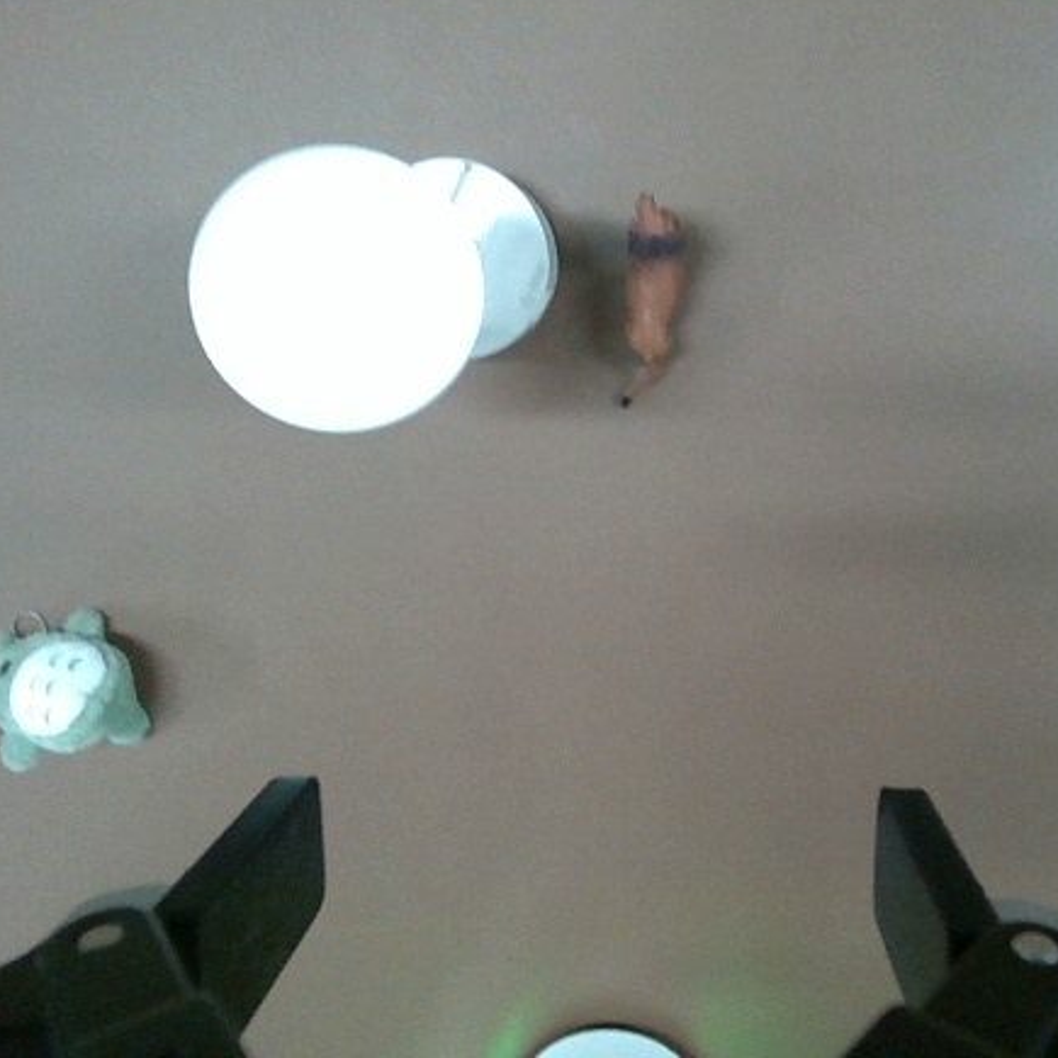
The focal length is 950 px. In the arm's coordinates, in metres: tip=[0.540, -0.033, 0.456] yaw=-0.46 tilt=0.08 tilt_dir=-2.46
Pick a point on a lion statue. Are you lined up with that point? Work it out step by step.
Lion statue: at (653, 295)
Spot straight below the gripper: (667, 466)
Error right in the picture ≈ -0.005 m
Error up in the picture ≈ 0.108 m
Picture right, in the arm's axes = (cos(yaw), sin(yaw)) = (cos(-0.46), sin(-0.46)) = (0.896, -0.444)
Picture up, in the arm's axes = (-sin(yaw), cos(yaw)) = (0.444, 0.896)
Move = error right · picture right + error up · picture up = -0.005 · (0.896, -0.444) + 0.108 · (0.444, 0.896) = (0.043, 0.099) m
Goal = tip + move = (0.540, -0.033) + (0.043, 0.099) = (0.583, 0.066) m
Length of the move = √(0.043² + 0.099²) = 0.108 m
Lined up (within 0.02 m)? 0.108 ≥ 0.02, so no
